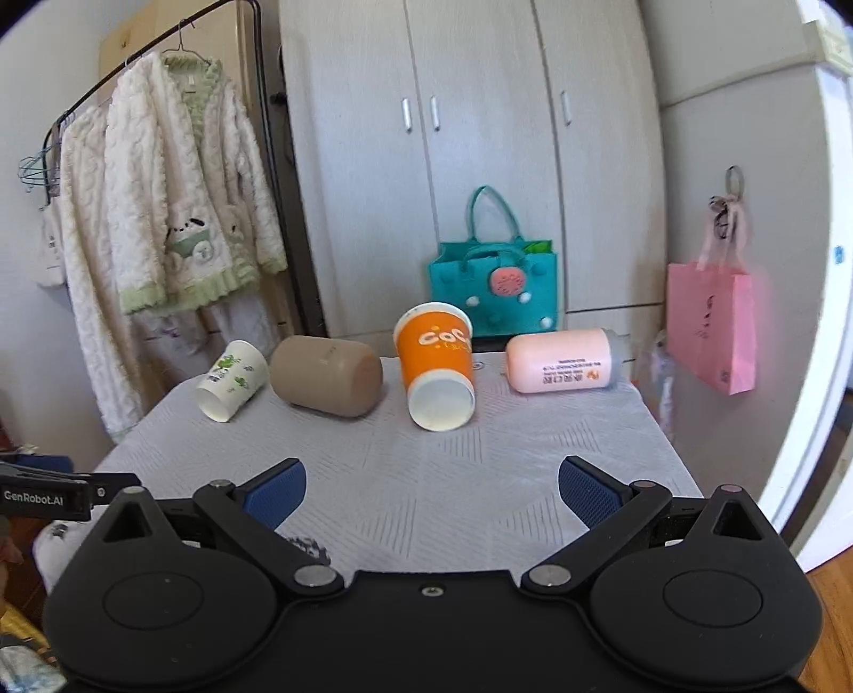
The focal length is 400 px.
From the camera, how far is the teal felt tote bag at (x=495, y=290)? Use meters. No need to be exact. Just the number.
0.86
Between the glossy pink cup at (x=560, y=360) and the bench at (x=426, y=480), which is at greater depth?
glossy pink cup
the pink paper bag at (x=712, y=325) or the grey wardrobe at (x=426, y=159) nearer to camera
pink paper bag
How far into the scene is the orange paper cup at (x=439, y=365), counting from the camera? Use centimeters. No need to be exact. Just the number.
35
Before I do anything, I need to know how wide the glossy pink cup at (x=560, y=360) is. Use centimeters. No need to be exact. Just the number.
6
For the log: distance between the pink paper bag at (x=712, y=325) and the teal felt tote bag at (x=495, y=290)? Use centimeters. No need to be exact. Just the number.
52
